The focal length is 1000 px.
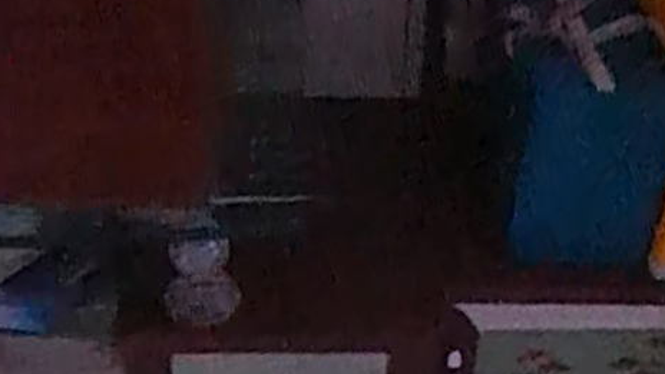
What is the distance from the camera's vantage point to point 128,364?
3.698 feet

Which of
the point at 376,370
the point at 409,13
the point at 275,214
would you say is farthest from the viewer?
the point at 409,13

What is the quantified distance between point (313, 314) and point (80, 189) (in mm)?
360

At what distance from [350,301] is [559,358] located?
0.861 feet

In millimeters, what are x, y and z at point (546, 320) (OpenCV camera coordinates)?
(248, 154, 1173)

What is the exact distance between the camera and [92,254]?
1048 millimetres

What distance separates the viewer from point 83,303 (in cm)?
109.5

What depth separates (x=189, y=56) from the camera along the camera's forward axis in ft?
2.894

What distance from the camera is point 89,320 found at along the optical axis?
1113 millimetres

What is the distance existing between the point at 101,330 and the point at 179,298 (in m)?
0.102

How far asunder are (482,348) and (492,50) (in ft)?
1.163

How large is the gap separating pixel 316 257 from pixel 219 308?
0.419 ft

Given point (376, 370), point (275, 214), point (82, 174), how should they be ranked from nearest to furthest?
1. point (82, 174)
2. point (275, 214)
3. point (376, 370)

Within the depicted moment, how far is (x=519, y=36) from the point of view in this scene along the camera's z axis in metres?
1.151

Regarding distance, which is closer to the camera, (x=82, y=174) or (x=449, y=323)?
(x=82, y=174)

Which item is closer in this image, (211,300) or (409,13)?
(211,300)

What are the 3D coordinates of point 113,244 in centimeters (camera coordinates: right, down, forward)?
(-22.7, 5.9, 103.3)

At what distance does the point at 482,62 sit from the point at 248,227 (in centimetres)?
39.7

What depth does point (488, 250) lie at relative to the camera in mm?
1161

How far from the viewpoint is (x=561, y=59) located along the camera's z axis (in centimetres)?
115.1

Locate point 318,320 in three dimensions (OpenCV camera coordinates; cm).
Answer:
(-1.6, 15.4, 116.3)

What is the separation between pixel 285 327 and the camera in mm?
1147
